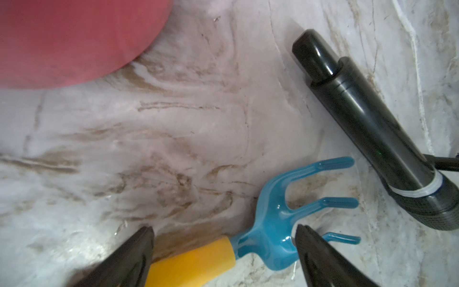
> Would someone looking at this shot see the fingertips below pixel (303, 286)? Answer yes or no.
no
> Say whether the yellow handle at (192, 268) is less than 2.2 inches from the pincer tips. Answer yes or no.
yes
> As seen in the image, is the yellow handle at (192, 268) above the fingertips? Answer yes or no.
no
